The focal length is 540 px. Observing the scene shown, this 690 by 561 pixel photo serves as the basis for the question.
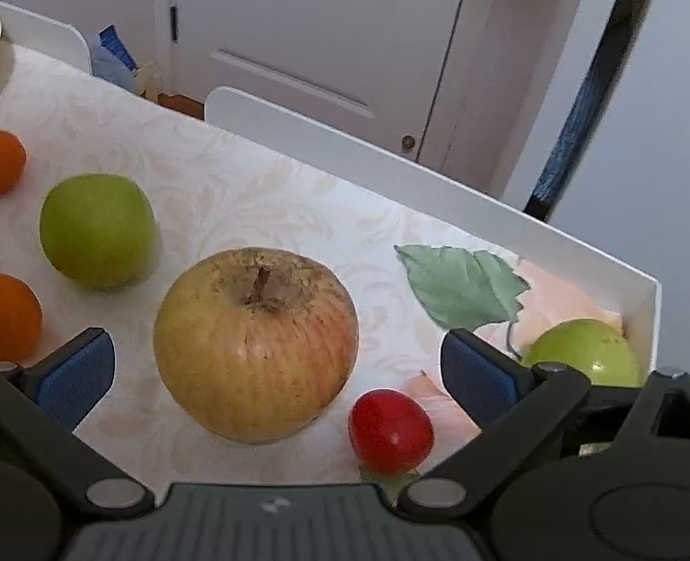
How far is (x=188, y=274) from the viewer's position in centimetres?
19.0

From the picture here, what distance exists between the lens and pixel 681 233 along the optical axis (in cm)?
30.3

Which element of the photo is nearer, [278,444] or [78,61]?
[278,444]

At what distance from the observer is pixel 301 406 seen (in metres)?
0.176

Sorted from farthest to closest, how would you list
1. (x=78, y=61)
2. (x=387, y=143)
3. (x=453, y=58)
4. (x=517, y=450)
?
(x=387, y=143), (x=453, y=58), (x=78, y=61), (x=517, y=450)

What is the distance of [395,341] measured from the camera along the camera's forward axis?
25.0cm

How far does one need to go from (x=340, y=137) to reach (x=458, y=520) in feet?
0.799

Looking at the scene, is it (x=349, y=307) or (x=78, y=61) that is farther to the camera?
(x=78, y=61)

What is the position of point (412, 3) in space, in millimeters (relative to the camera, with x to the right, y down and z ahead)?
(157, -581, 1053)

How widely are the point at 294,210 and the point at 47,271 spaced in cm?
13.2

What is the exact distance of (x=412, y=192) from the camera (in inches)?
11.15

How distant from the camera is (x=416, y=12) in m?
1.065

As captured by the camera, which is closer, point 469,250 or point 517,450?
point 517,450

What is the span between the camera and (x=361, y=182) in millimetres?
293

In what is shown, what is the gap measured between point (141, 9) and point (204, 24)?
0.187 metres

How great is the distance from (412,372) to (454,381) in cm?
11.3

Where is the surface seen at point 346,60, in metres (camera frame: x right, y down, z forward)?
(0.013, -0.520, 1.229)

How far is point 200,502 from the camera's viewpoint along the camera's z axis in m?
0.058

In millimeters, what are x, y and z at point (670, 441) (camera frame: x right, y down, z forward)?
(48, 25, 67)

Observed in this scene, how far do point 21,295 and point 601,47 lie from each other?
313mm

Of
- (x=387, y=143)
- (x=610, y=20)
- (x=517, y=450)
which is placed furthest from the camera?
(x=387, y=143)

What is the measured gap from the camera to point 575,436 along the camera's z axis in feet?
0.291

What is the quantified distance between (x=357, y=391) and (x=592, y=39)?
217 mm
